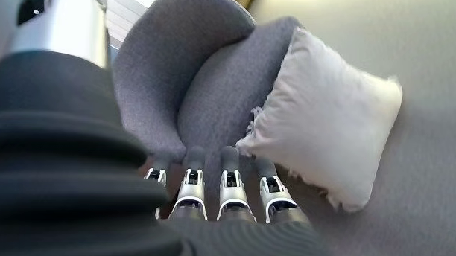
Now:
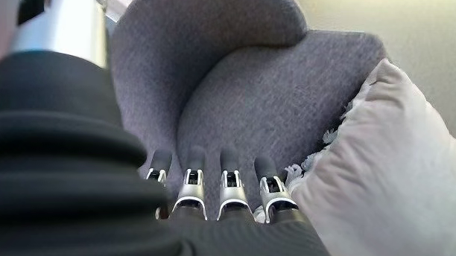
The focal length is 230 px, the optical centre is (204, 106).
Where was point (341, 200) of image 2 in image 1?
[283, 113]
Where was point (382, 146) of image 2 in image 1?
[301, 75]
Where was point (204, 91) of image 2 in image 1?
[193, 87]
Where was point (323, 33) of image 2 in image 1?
[264, 24]
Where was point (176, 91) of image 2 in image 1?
[171, 94]
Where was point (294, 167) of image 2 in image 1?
[257, 108]
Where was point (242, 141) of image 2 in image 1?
[222, 103]
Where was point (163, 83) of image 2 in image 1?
[160, 88]
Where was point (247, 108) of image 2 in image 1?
[223, 83]
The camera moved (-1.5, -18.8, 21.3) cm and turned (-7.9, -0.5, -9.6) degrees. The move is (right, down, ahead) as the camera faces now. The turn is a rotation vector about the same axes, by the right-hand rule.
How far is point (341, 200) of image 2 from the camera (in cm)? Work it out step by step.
Same point in image 1: (283, 113)
Lens distortion: small
With the camera's turn undone = (283, 113) rotated by (7.9, 0.5, 9.6) degrees = (286, 95)
Disparity in y = 95 - 200 = -105 px
Pixels from centre = 95 - 106 = -11 px
Depth = (focal length × move down - pixels from centre × move ahead) / disparity = (230 × (-18.8) - (-11) × 21.3) / (-105) = (-4324 - (-234.3)) / (-105) = -4089.7 / (-105) = 38.9 cm
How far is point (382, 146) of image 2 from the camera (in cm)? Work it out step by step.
Same point in image 1: (301, 75)
Lens distortion: too large to triangulate
Depth by eye ≈ 39.2 cm
